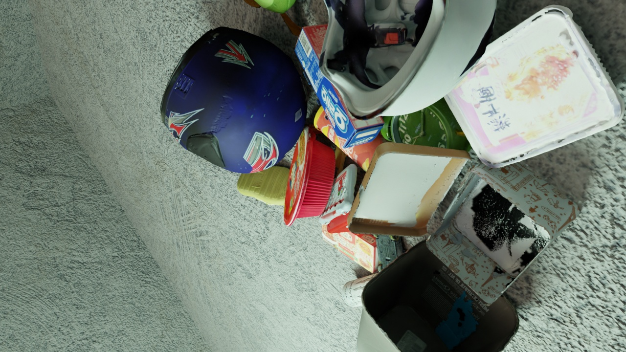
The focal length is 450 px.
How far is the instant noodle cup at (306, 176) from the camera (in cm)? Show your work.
Opposite edges: (312, 127), (290, 225)
Real size ≈ 19.3 cm
Size in the image = √((312 − 290)² + (225 − 127)²) = 100 px
Depth = focal length × real size ÷ size in the image = 450 × 19.3 ÷ 100 = 86.8 cm
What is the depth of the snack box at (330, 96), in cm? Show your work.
Opposite edges: (306, 26), (366, 143)
Real size ≈ 20.8 cm
Size in the image = √((366 − 306)² + (143 − 26)²) = 131 px
Depth = focal length × real size ÷ size in the image = 450 × 20.8 ÷ 131 = 71.5 cm
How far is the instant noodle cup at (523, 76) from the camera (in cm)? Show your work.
Opposite edges: (462, 130), (597, 54)
Real size ≈ 17.6 cm
Size in the image = √((597 − 462)² + (130 − 54)²) = 155 px
Depth = focal length × real size ÷ size in the image = 450 × 17.6 ÷ 155 = 51.1 cm
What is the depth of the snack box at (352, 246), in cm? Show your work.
Opposite edges: (321, 226), (377, 264)
Real size ≈ 14.4 cm
Size in the image = √((377 − 321)² + (264 − 226)²) = 68 px
Depth = focal length × real size ÷ size in the image = 450 × 14.4 ÷ 68 = 95.3 cm
